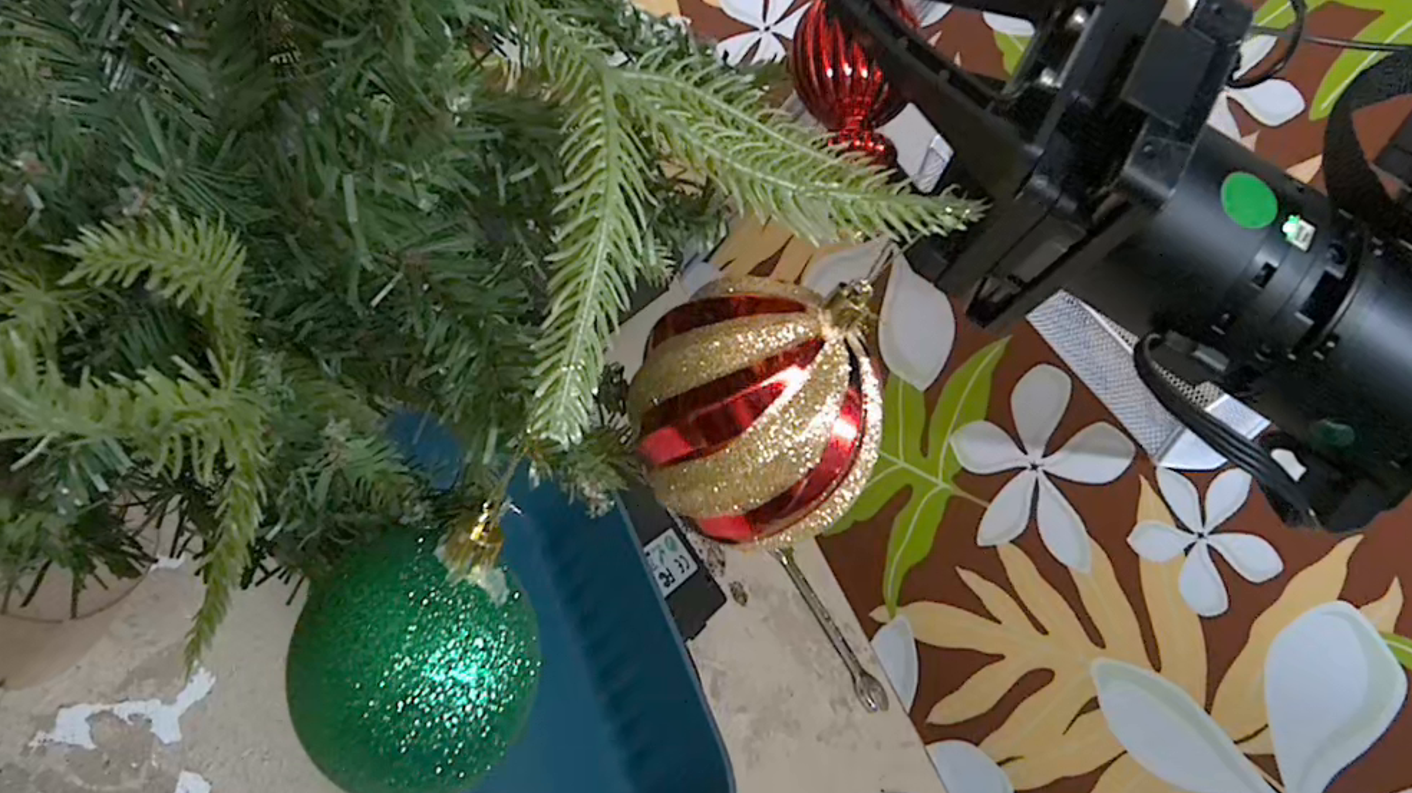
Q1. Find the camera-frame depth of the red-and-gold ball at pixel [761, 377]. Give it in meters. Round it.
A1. 0.24 meters.

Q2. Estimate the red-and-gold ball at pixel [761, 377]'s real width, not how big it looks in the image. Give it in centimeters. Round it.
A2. Around 6 centimeters across.

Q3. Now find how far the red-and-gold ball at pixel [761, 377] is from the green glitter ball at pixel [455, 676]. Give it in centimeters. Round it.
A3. Estimated: 10 centimeters.

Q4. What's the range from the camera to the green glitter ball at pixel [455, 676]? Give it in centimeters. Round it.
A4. About 21 centimeters from the camera.

